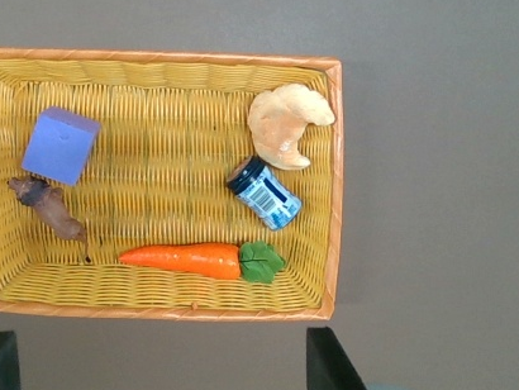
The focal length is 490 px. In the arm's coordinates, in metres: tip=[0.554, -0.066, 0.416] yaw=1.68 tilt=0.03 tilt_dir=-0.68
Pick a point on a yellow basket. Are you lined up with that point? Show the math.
Yellow basket: pixel (170, 110)
Where the gripper would land: (191, 160)
Offset right in the picture ~ -0.023 m
Offset up in the picture ~ 0.058 m
Picture right, in the arm's axes = (cos(yaw), sin(yaw)) = (cos(1.68), sin(1.68)) = (-0.109, 0.994)
Picture up, in the arm's axes = (-sin(yaw), cos(yaw)) = (-0.994, -0.109)
Move = offset right * picture right + offset up * picture up = -0.023 * (-0.109, 0.994) + 0.058 * (-0.994, -0.109) = (-0.055, -0.029) m
Goal = tip + move = (0.554, -0.066) + (-0.055, -0.029) = (0.499, -0.095) m
Distance to move = sqrt((-0.055)**2 + (-0.029)**2) = 0.062 m
Lined up (within 0.02 m)? 0.062 >= 0.02, so no
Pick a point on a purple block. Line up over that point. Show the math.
Purple block: pixel (62, 137)
Where the gripper would land: (191, 160)
Offset right in the picture ~ -0.131 m
Offset up in the picture ~ 0.034 m
Picture right, in the arm's axes = (cos(yaw), sin(yaw)) = (cos(1.68), sin(1.68)) = (-0.109, 0.994)
Picture up, in the arm's axes = (-sin(yaw), cos(yaw)) = (-0.994, -0.109)
Move = offset right * picture right + offset up * picture up = -0.131 * (-0.109, 0.994) + 0.034 * (-0.994, -0.109) = (-0.020, -0.134) m
Goal = tip + move = (0.554, -0.066) + (-0.020, -0.134) = (0.534, -0.200) m
Distance to move = sqrt((-0.020)**2 + (-0.134)**2) = 0.135 m
Lined up before moving (within 0.02 m)? 0.135 >= 0.02, so no
